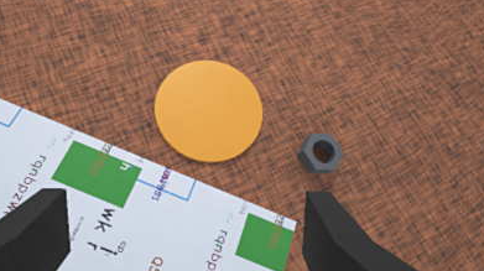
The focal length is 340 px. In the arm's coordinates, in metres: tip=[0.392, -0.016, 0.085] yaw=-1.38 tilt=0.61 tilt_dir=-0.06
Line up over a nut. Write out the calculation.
Nut: at (327, 149)
Spot straight below the gripper: (167, 236)
Gap right in the picture ≈ 0.138 m
Gap up in the picture ≈ 0.075 m
Picture right, in the arm's axes = (cos(yaw), sin(yaw)) = (cos(-1.38), sin(-1.38)) = (0.190, -0.982)
Picture up, in the arm's axes = (-sin(yaw), cos(yaw)) = (0.982, 0.190)
Move = gap right × picture right + gap up × picture up = 0.138 × (0.190, -0.982) + 0.075 × (0.982, 0.190) = (0.100, -0.121) m
Target = tip + move = (0.392, -0.016) + (0.100, -0.121) = (0.492, -0.137) m
Distance to move = √(0.100² + (-0.121)²) = 0.157 m
Lined up before the move (within 0.02 m)? 0.157 ≥ 0.02, so no
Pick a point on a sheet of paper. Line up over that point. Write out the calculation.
Sheet of paper: at (123, 229)
Spot straight below the gripper: (167, 236)
Gap right in the picture ≈ -0.034 m
Gap up in the picture ≈ 0.004 m
Picture right, in the arm's axes = (cos(yaw), sin(yaw)) = (cos(-1.38), sin(-1.38)) = (0.190, -0.982)
Picture up, in the arm's axes = (-sin(yaw), cos(yaw)) = (0.982, 0.190)
Move = gap right × picture right + gap up × picture up = -0.034 × (0.190, -0.982) + 0.004 × (0.982, 0.190) = (-0.003, 0.034) m
Target = tip + move = (0.392, -0.016) + (-0.003, 0.034) = (0.389, 0.018) m
Distance to move = √((-0.003)² + 0.034²) = 0.034 m
Lined up before the move (within 0.02 m)? 0.034 ≥ 0.02, so no
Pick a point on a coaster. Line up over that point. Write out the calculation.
Coaster: at (208, 111)
Spot straight below the gripper: (167, 236)
Gap right in the picture ≈ 0.029 m
Gap up in the picture ≈ 0.104 m
Picture right, in the arm's axes = (cos(yaw), sin(yaw)) = (cos(-1.38), sin(-1.38)) = (0.190, -0.982)
Picture up, in the arm's axes = (-sin(yaw), cos(yaw)) = (0.982, 0.190)
Move = gap right × picture right + gap up × picture up = 0.029 × (0.190, -0.982) + 0.104 × (0.982, 0.190) = (0.108, -0.009) m
Target = tip + move = (0.392, -0.016) + (0.108, -0.009) = (0.500, -0.025) m
Distance to move = √(0.108² + (-0.009)²) = 0.108 m
Lined up before the move (within 0.02 m)? 0.108 ≥ 0.02, so no
